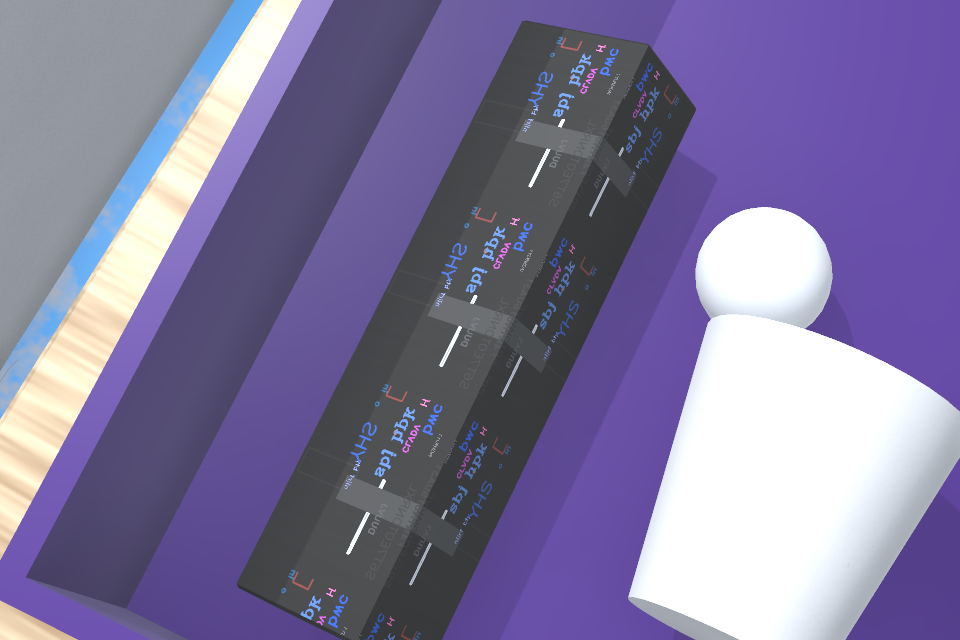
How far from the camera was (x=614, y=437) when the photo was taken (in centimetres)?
53.5

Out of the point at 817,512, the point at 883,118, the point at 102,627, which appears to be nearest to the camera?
the point at 102,627

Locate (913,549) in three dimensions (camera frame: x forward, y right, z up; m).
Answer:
(0.528, 0.128, -0.068)

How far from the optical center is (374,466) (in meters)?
0.49

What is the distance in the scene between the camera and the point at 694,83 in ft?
1.84

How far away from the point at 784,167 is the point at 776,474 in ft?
0.42

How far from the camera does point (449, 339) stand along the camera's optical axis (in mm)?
495

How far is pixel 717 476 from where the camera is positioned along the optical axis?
0.47 m

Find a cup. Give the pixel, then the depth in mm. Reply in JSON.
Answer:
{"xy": [789, 485], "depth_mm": 459}

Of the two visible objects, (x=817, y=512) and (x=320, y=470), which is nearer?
(x=817, y=512)

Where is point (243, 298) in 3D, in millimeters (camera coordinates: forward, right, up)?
(491, -65, 6)

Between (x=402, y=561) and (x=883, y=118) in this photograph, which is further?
(x=883, y=118)

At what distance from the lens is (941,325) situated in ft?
1.78

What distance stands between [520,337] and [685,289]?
0.08m

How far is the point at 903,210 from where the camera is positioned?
1.806 feet

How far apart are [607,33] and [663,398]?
118 millimetres

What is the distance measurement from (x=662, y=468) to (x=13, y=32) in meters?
0.63

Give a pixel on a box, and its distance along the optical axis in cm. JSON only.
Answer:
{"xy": [472, 339], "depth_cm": 49.2}

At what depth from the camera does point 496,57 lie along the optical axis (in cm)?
56.2
